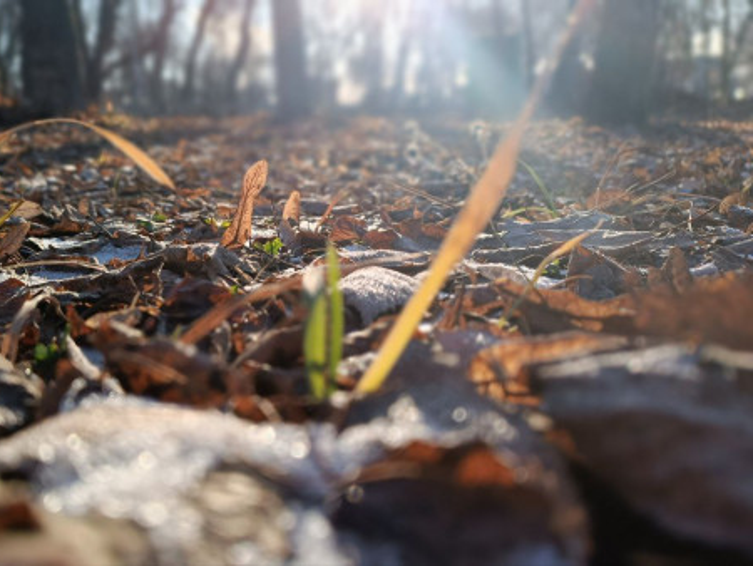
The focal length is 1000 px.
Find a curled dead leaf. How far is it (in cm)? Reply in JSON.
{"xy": [246, 206], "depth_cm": 54.9}
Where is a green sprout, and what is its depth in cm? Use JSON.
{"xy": [323, 327], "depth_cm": 32.2}
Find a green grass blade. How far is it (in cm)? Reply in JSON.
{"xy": [335, 315], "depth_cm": 33.0}
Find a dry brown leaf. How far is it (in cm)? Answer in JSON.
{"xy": [527, 354], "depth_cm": 31.4}
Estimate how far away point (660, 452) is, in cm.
26.4
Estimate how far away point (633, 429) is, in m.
0.27
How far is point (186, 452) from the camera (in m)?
0.28
